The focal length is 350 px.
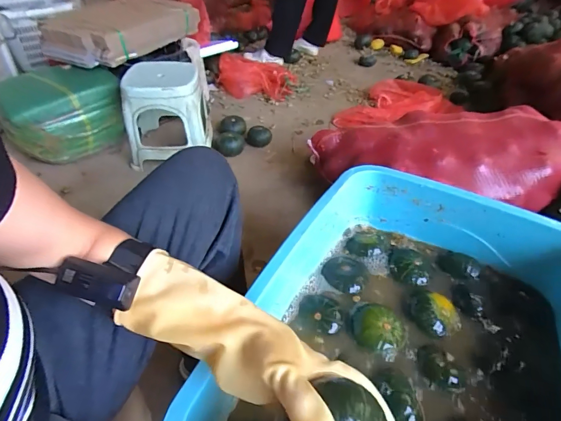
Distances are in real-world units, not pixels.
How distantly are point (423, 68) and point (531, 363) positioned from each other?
181.6cm

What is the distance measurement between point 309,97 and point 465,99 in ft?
2.279

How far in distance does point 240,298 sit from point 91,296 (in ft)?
0.441

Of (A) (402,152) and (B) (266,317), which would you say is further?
(A) (402,152)

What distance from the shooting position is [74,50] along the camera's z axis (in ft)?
3.868

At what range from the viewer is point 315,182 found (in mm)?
1150

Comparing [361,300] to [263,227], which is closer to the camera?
[361,300]

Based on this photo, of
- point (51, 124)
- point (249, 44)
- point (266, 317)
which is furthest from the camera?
point (249, 44)

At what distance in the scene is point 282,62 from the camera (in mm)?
1844

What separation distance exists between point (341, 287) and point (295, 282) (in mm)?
91

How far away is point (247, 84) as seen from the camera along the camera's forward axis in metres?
1.615

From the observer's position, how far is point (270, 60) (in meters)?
1.799

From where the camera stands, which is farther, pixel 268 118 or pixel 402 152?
pixel 268 118

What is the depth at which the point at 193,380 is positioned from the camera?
393 millimetres

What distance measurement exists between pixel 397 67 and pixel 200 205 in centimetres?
182.1

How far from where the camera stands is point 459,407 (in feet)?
1.549

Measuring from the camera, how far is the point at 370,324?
1.802 ft

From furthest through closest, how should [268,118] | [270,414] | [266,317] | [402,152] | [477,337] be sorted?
[268,118] > [402,152] > [477,337] > [270,414] > [266,317]

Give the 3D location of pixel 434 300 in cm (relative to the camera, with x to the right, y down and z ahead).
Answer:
(26.1, 15.3, 58.8)

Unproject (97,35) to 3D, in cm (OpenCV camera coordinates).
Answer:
(-61.0, -58.3, 115.6)

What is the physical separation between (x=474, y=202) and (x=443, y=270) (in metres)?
0.138

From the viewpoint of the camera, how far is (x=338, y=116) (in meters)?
1.453

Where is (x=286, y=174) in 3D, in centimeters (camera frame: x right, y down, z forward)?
(2.0, -12.2, 119.0)
